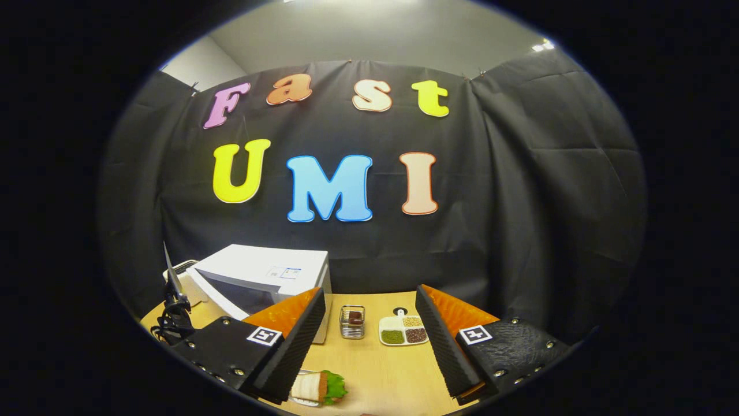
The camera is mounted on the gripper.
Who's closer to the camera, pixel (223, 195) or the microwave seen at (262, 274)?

The microwave seen at (262, 274) sits closer.

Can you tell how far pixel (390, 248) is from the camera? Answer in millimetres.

Approximately 742 mm.

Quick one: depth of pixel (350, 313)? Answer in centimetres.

Approximately 48.5 cm.

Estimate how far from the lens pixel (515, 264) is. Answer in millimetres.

Maybe 579 mm.

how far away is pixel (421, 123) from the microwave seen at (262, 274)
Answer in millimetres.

My estimate is 881 mm.

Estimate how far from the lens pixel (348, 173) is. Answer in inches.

27.8 in or so.

